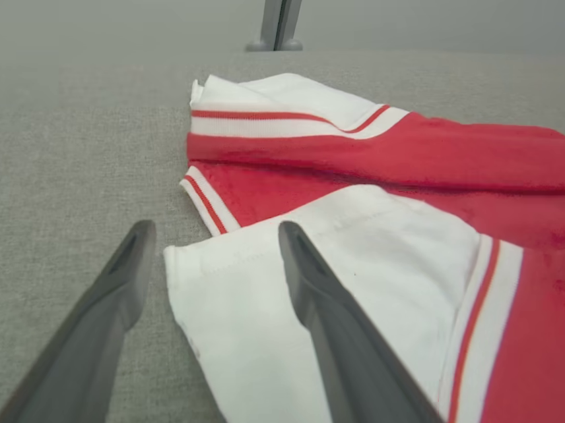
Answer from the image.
Checking: how far is the spot at pixel x=25, y=350 from the spot at pixel x=57, y=29?
(1) 586 millimeters
(2) 1180 millimeters
(1) 586 millimeters
How much extra distance from the camera does the spot at pixel x=171, y=0 have compared with the spot at pixel x=25, y=350?
(1) 668 millimeters
(2) 222 millimeters
(3) 385 millimeters
(3) 385 millimeters
Tell me how far into the scene the spot at pixel x=191, y=47 sits, measured from the camera.
(1) 565 millimeters
(2) 284 millimeters
(3) 1124 millimeters
(1) 565 millimeters
For the spot at pixel x=415, y=277 and the spot at pixel x=393, y=177, whose distance to the camera is larger?
(1) the spot at pixel x=415, y=277
(2) the spot at pixel x=393, y=177
(2) the spot at pixel x=393, y=177
I'd like the distance from the camera to the spot at pixel x=57, y=29.
(1) 276 millimeters
(2) 822 millimeters
(3) 1418 millimeters
(4) 476 millimeters
(4) 476 millimeters
The spot at pixel x=523, y=329 and the spot at pixel x=415, y=277: distance?
(1) 33 millimeters
(2) 23 millimeters
(3) 47 millimeters
(3) 47 millimeters
